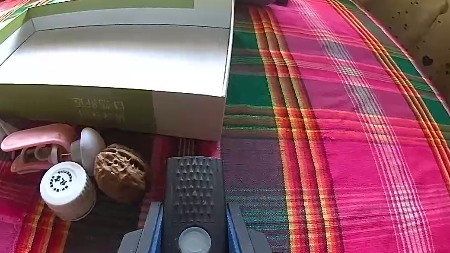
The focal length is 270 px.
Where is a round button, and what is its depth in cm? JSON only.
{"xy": [194, 241], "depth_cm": 10.1}
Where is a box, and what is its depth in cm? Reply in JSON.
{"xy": [144, 63], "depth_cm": 20.8}
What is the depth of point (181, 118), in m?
0.146
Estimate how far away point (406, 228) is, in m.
0.115
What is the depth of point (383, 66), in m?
0.220
